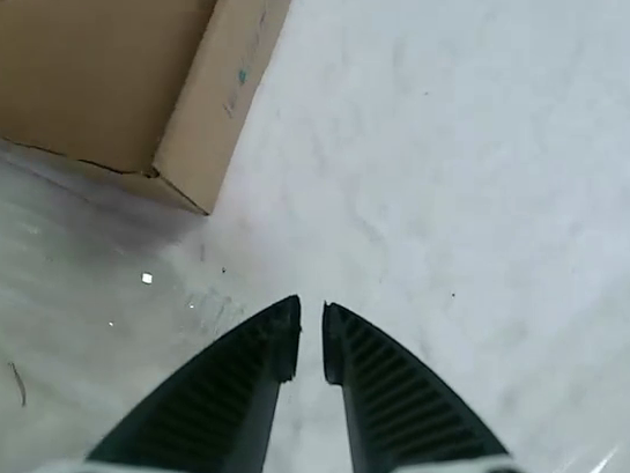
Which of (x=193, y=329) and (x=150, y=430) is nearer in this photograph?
(x=150, y=430)

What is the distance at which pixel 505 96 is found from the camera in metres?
0.195

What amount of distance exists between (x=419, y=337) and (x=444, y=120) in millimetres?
81

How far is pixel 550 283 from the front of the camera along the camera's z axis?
0.179 meters

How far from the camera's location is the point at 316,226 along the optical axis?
0.192 m

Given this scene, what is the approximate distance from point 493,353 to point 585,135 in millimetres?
87

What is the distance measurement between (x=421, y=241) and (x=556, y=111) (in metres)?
0.070

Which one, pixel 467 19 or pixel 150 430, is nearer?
pixel 150 430

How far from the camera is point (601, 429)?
16.8 cm

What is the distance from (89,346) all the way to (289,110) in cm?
11.4

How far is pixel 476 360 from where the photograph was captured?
176 mm

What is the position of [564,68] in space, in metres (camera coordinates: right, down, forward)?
(0.094, -0.063, 0.195)

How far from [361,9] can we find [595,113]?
97mm

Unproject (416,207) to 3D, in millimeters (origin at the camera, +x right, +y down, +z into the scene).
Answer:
(37, -11, 190)

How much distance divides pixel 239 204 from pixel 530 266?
107 mm

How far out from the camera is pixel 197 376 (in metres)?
0.104

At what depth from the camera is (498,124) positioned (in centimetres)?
19.3

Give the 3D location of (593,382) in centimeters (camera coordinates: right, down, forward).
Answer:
(9.4, 4.9, 17.1)

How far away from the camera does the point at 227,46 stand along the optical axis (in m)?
0.164

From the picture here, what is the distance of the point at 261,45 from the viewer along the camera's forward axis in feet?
0.637
